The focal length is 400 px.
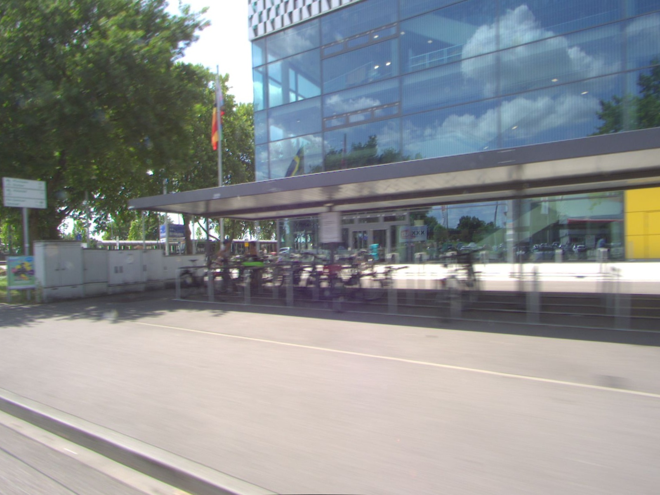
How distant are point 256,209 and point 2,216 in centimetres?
2963

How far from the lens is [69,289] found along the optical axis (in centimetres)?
1084

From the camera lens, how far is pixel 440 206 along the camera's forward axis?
37.5 ft

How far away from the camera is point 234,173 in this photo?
48.6m

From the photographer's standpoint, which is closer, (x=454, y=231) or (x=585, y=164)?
(x=585, y=164)

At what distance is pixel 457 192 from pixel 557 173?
198 centimetres

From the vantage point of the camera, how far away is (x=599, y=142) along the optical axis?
558 centimetres

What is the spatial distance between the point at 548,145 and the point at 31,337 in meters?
8.50

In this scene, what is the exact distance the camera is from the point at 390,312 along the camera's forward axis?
8.35 metres

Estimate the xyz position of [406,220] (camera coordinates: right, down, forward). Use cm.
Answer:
(450, -156, 2431)

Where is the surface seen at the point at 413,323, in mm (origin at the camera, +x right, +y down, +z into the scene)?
(1475, 1289, 7218)

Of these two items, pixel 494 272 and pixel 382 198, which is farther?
pixel 494 272

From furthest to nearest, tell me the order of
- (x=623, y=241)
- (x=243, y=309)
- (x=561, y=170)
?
(x=623, y=241)
(x=243, y=309)
(x=561, y=170)

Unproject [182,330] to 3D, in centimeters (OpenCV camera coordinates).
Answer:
(-256, 137, 688)

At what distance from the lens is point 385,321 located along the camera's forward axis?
24.0 ft

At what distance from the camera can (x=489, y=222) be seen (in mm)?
22047

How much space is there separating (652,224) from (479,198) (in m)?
13.3

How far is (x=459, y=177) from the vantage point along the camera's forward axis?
7259 mm

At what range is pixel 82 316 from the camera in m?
8.24

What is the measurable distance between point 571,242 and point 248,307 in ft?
58.2

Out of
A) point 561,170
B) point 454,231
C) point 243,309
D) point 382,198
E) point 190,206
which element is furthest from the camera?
point 454,231

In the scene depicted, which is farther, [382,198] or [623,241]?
[623,241]

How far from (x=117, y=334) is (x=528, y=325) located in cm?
681
